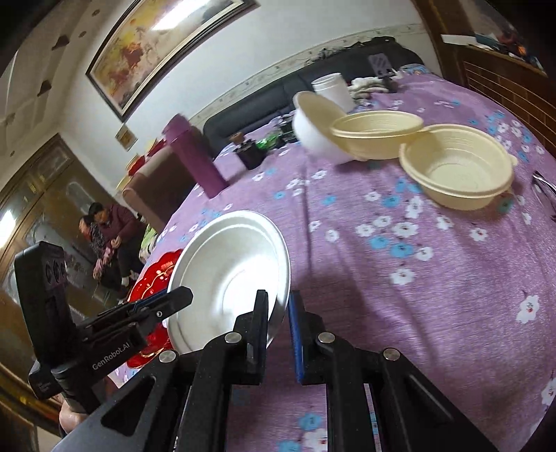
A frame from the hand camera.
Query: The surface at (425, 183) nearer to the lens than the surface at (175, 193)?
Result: Yes.
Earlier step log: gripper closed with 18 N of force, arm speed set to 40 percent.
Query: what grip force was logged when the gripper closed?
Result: 18 N
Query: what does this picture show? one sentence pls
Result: A black robotic gripper is holding a white bowl above a purple floral-patterned cloth with several cream bowls further back.
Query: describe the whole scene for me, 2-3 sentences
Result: A black gripper holds a white bowl over a purple surface covered in a white and blue flower pattern. Further back there are cream-colored bowls, a white cup-like container, a purple cylindrical item and some small dark objects. A framed picture hangs on the wall, and people are visible off to the left.
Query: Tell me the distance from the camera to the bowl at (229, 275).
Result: 0.20 metres.
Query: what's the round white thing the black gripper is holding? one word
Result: Bowl
